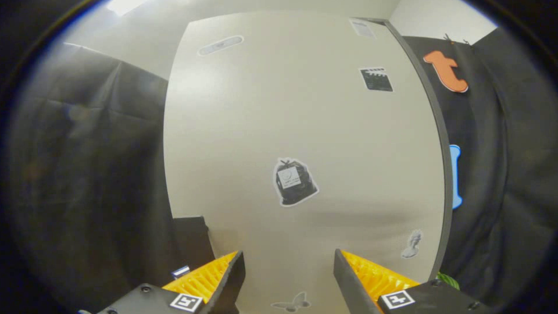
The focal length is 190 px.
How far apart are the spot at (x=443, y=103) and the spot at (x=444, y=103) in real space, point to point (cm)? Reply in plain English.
That's roughly 0.7 centimetres.

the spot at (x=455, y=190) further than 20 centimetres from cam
yes

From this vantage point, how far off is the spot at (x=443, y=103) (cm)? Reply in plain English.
Looks like 57.0 centimetres.

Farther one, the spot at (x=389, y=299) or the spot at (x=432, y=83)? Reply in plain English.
The spot at (x=432, y=83).

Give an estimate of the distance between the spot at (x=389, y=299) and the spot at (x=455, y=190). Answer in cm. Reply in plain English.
The distance is about 86.6 centimetres.

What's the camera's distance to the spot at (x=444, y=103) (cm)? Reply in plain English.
Depth: 56.8 centimetres.

